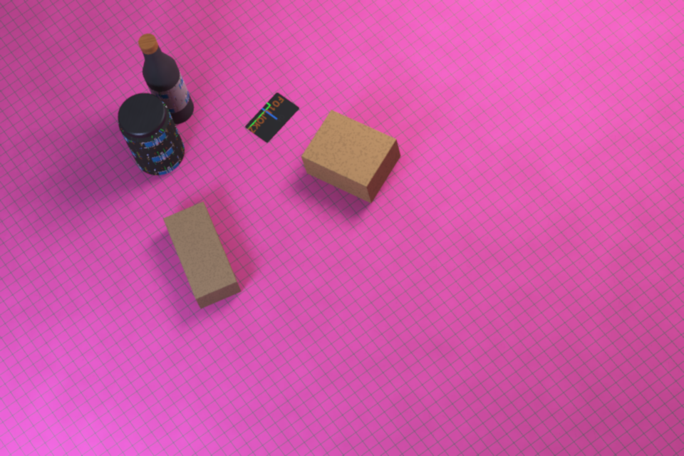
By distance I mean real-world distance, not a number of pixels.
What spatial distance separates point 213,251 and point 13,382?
1.299 ft

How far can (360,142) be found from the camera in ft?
11.419

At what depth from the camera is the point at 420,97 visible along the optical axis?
11.722 ft

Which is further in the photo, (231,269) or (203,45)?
(203,45)

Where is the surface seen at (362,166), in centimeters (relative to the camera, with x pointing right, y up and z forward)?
(3.4, 10.2, 346.0)

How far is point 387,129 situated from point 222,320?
43.8 cm

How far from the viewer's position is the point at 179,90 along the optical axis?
139.46 inches

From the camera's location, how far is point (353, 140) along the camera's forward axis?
3484mm

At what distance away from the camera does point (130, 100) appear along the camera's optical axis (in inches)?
137.08

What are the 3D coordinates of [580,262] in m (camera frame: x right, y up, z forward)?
(0.389, -0.056, 3.395)

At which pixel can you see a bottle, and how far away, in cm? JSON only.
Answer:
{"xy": [165, 80], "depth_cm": 349.3}

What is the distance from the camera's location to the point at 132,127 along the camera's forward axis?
345.8cm

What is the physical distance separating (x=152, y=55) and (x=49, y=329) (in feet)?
1.605

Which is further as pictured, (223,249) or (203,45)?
(203,45)

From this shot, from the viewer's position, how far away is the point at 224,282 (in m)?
3.427

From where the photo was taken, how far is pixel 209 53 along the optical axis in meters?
3.674

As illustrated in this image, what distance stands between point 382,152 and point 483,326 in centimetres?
34.2
